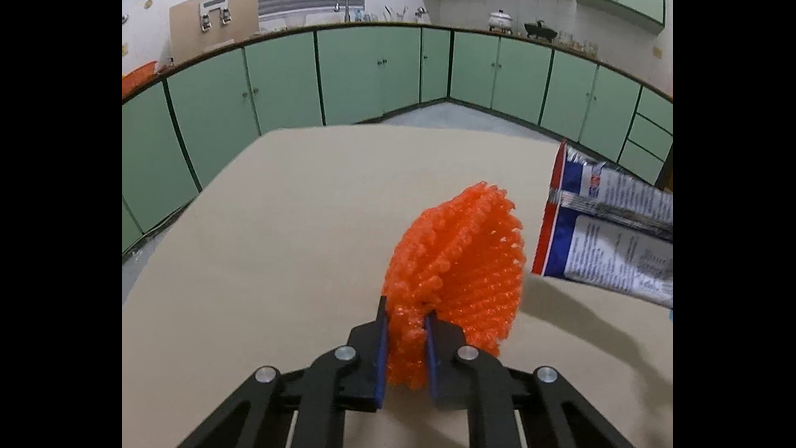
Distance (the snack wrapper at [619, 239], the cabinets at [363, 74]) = 176.0 cm
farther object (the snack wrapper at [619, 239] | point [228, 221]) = Point [228, 221]
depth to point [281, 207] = 24.7 cm
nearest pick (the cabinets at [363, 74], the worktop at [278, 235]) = The worktop
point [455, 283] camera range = 12.5 cm
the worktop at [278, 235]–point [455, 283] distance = 16.5 cm
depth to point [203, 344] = 13.3 cm
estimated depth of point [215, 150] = 108.7 cm
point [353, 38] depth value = 130.7 cm
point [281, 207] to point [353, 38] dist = 157.1 cm
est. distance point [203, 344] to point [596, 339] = 28.2 cm
